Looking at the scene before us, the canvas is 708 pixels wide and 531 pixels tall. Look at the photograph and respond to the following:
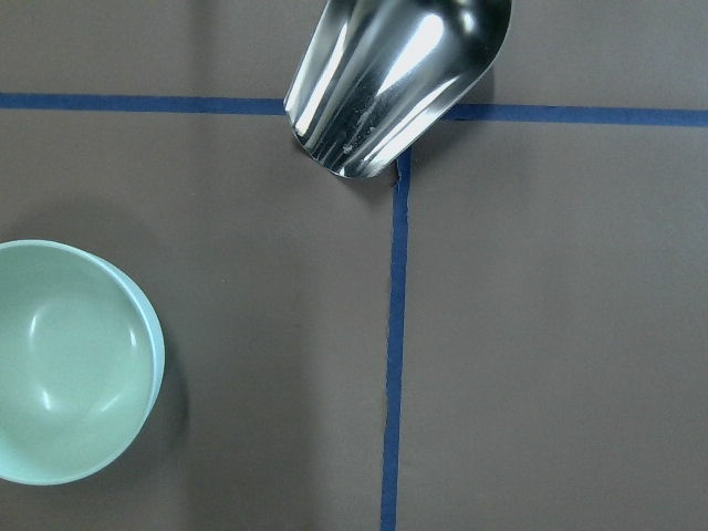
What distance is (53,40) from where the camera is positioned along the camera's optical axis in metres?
0.328

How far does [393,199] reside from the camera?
12.82 inches

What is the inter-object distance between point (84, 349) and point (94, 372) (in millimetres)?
17

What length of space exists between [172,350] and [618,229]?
29.9 cm

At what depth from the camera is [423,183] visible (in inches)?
12.77

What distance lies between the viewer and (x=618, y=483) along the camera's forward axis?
332mm

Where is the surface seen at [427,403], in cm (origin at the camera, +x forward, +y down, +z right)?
(33.4, 9.1, 4.7)

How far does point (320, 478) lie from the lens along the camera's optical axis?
0.339 meters

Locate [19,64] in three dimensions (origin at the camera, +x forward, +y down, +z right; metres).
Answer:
(0.330, -0.129, -0.218)

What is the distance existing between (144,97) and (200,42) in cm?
5.0

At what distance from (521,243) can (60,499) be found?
0.356 meters

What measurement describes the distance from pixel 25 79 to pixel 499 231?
0.321 meters

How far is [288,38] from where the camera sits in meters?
0.322

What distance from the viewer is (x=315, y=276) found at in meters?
0.331

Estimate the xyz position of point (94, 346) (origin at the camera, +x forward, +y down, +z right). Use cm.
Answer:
(33.5, 5.4, -17.1)

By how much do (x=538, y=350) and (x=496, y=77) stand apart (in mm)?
174

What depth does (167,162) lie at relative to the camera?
1.082ft

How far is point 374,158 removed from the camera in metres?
0.310
